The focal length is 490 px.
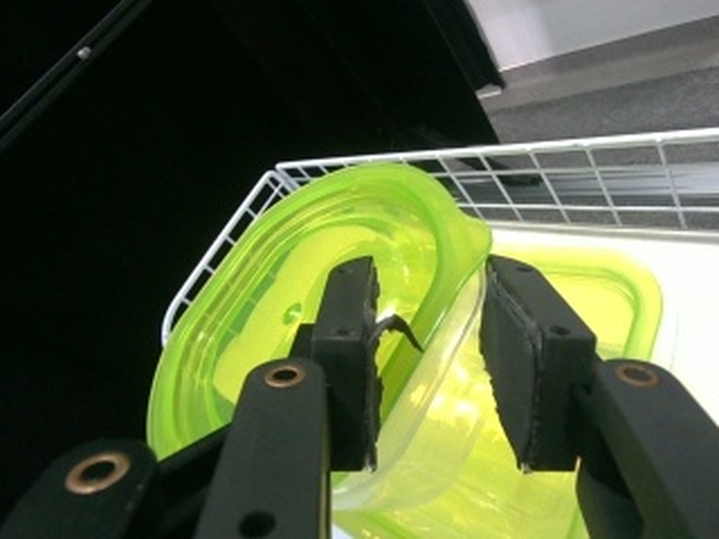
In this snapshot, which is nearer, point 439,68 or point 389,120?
point 439,68

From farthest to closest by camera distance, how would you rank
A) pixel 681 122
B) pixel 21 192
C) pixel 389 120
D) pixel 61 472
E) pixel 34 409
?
1. pixel 389 120
2. pixel 681 122
3. pixel 34 409
4. pixel 21 192
5. pixel 61 472

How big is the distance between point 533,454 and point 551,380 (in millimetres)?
13

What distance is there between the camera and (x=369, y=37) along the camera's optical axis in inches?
56.33

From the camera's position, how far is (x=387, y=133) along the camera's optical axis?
1.621 m

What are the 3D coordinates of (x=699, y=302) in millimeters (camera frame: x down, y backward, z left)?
(12, -171, -125)

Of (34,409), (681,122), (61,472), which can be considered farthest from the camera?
(681,122)

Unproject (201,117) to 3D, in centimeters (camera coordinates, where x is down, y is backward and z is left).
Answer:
(-37.2, -121.7, 38.6)

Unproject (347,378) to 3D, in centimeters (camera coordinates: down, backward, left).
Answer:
(1.7, -7.8, 0.2)

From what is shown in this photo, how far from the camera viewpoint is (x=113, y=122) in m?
1.080

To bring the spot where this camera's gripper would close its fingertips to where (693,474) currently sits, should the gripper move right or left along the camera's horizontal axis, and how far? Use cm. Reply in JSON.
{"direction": "right", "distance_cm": 2.0}

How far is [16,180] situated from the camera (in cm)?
98.0

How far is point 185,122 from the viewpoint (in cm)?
119.2

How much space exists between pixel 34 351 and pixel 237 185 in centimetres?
59.3

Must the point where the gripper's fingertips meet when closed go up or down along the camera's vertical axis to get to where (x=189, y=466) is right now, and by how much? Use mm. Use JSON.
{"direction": "down", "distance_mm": 20}

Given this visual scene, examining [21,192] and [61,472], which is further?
[21,192]

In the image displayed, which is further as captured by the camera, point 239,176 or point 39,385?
point 239,176

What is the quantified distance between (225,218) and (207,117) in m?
0.257

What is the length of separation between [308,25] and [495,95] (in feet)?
2.808

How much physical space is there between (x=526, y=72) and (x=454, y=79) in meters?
0.527

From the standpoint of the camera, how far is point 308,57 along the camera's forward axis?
4.500ft

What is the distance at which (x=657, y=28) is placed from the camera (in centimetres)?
146.4

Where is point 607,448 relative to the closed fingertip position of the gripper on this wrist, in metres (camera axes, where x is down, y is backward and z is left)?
(0.018, 0.047, -0.019)

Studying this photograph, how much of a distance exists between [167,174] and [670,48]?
152.9 centimetres

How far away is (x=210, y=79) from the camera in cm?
121.1

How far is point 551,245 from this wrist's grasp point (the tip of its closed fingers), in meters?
0.142

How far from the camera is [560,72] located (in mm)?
1726
